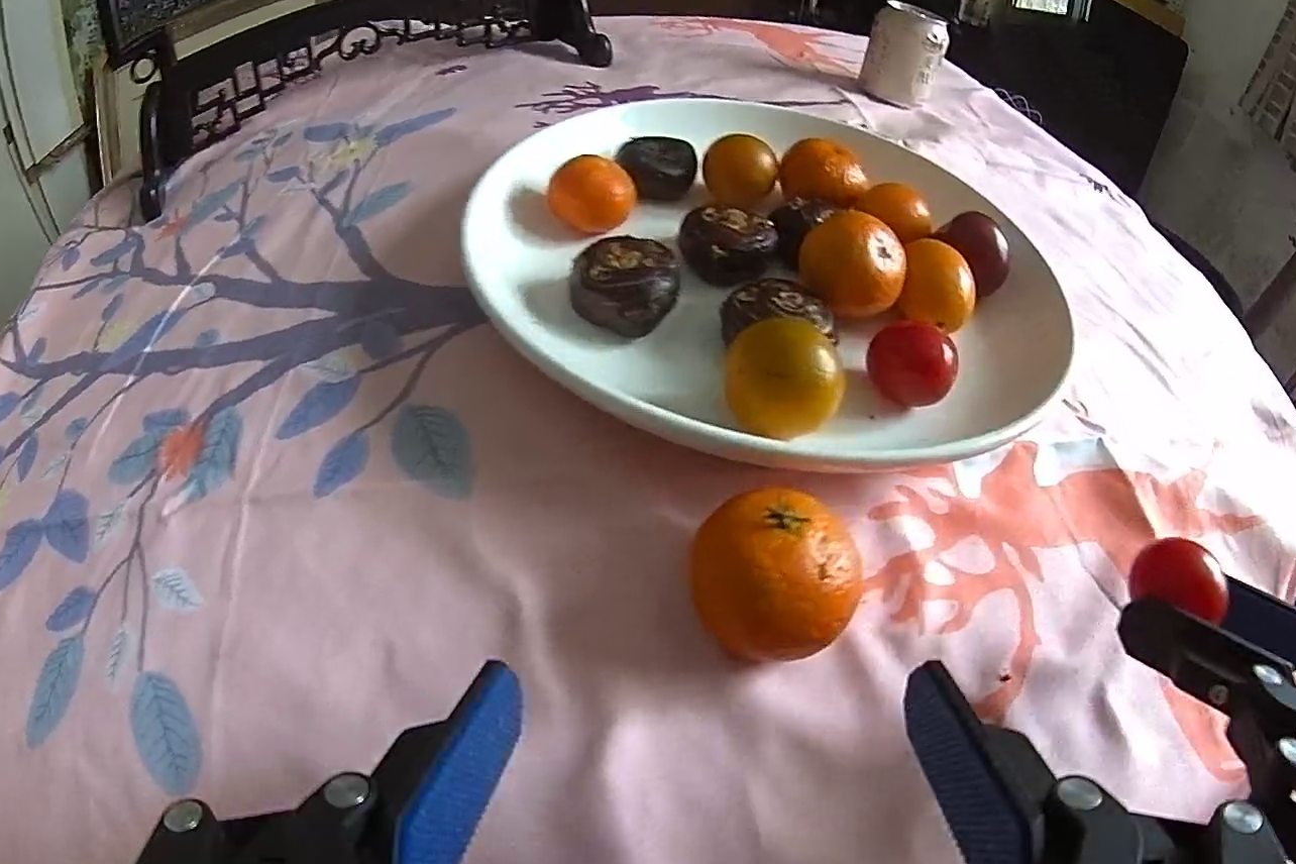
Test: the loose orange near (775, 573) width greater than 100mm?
No.
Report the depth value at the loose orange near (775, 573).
14.2cm.
